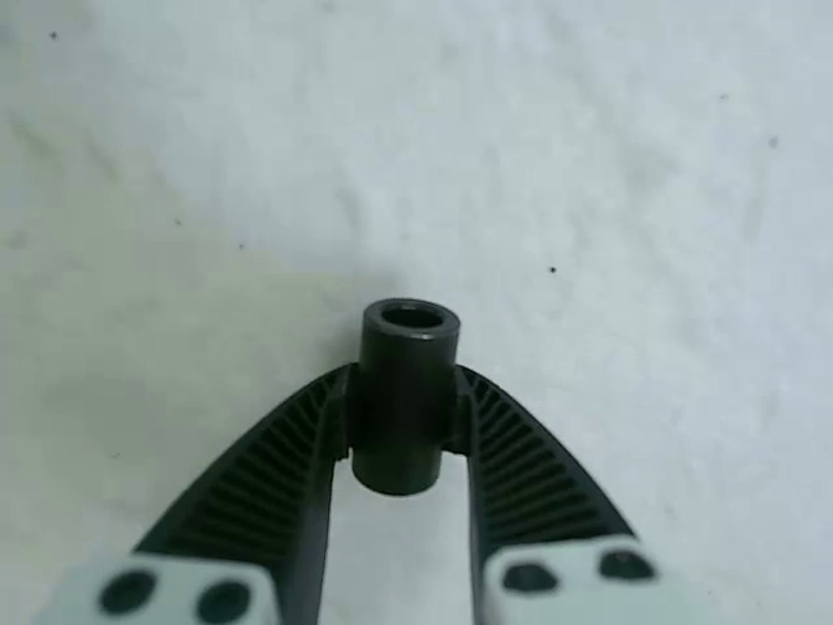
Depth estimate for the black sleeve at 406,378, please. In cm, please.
Maybe 11.3 cm.
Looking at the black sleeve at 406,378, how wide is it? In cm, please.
Looks like 2.0 cm.
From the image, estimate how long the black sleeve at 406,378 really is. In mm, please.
Best guess, 41 mm.
